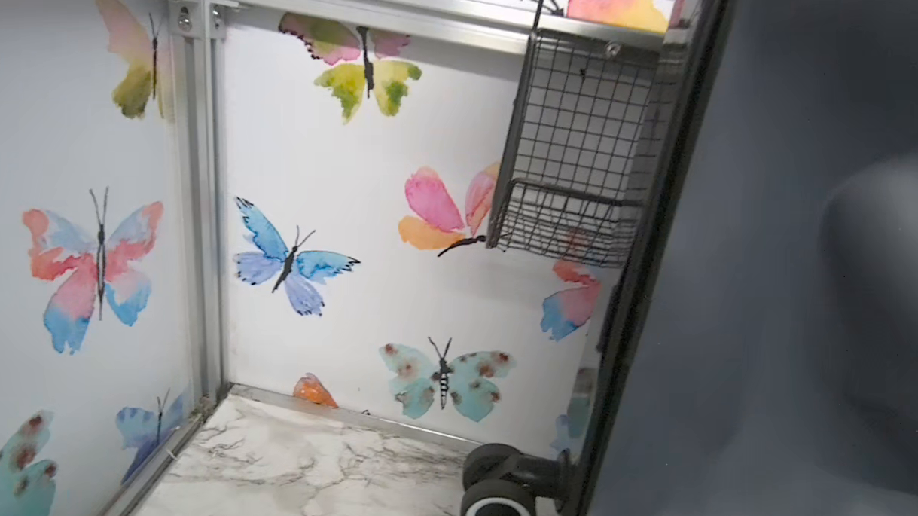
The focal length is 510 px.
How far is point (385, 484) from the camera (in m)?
0.498
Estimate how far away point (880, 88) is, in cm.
21.8
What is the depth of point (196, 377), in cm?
58.6
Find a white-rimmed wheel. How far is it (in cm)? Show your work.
Location: (497, 505)
Edge pixels: (460, 513), (535, 513)
Size in the image = 535 − 460 = 75 px
Actual size ≈ 5.2 cm
Depth = focal length × actual size / size in the image = 510 × 5.2 / 75 = 35.4 cm
